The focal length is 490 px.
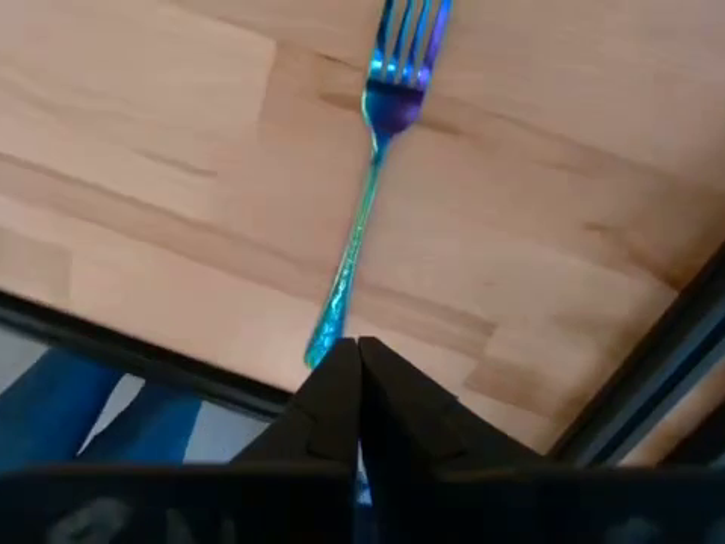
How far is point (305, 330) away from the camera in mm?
279

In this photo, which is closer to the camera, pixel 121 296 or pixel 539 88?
pixel 539 88

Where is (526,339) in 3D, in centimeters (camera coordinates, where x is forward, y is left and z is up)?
(27.0, -8.6, -3.6)

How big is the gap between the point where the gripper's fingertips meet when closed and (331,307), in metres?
0.155

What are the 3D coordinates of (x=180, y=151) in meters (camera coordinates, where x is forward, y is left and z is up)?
(0.230, 0.089, 0.059)

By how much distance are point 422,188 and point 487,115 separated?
0.041 meters

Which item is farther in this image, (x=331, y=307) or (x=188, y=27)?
(x=331, y=307)

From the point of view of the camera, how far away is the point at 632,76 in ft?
0.664

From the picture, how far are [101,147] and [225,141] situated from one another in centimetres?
6.6

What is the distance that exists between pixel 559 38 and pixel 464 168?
61mm

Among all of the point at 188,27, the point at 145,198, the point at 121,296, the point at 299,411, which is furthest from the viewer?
the point at 121,296

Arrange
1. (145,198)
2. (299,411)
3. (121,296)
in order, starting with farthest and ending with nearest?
(121,296) > (145,198) > (299,411)

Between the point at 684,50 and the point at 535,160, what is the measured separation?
63 millimetres

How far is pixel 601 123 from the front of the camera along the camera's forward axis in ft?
0.700

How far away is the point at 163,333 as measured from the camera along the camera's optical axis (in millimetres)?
289

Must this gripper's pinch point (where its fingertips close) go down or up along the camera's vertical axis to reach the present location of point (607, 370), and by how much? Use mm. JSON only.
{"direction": "down", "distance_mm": 35}

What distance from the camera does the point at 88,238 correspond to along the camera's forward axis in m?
0.260

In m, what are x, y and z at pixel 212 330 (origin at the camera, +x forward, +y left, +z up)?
(0.285, 0.091, -0.035)

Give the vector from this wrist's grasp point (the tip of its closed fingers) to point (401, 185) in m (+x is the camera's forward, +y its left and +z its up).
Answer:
(0.120, -0.018, 0.059)

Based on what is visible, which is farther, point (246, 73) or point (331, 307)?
point (331, 307)

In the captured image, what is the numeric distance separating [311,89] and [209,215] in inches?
3.32

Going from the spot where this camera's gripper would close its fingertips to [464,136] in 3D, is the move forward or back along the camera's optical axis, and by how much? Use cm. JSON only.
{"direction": "forward", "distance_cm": 10.7}

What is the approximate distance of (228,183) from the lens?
0.237m

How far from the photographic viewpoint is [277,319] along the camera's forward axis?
0.911 ft

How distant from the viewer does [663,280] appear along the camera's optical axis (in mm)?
245

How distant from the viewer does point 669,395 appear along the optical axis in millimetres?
264

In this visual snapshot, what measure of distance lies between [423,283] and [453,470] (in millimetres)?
204
